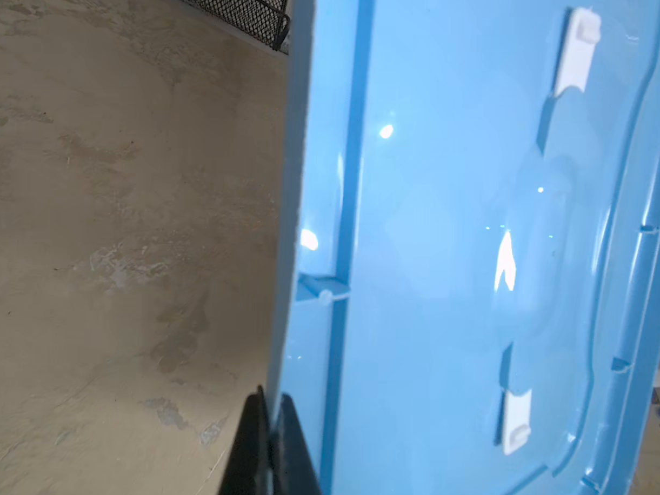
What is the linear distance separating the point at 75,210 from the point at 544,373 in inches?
13.53

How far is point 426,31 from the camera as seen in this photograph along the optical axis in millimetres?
105

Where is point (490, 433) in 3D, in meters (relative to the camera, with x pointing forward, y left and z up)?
(0.172, -0.064, -0.071)

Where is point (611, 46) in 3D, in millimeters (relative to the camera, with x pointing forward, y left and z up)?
(161, -112, 77)

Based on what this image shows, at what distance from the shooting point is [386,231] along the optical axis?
0.113 metres

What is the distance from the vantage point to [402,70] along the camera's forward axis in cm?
10.3

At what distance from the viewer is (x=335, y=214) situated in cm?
10.1

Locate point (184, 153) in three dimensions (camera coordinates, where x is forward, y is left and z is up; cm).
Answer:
(37.0, 16.0, 9.6)

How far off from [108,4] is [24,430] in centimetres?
42.6

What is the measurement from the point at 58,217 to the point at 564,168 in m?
0.347

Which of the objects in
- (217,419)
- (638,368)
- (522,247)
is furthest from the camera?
(217,419)

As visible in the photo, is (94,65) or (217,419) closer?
(217,419)

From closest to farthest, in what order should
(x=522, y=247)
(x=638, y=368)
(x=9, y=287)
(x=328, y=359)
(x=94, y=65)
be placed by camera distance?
(x=328, y=359) → (x=522, y=247) → (x=638, y=368) → (x=9, y=287) → (x=94, y=65)

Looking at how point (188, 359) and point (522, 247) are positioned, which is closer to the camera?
point (522, 247)

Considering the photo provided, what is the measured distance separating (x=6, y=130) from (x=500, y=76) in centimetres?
37.9

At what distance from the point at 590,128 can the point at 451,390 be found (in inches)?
4.61

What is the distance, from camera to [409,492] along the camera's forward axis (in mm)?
146

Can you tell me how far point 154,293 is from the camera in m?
0.304

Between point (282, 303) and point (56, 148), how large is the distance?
13.21 inches

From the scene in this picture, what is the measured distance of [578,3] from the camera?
14.3 cm

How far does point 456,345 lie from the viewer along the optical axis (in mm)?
146

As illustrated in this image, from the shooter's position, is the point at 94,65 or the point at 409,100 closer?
the point at 409,100

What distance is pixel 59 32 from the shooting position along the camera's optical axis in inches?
13.11
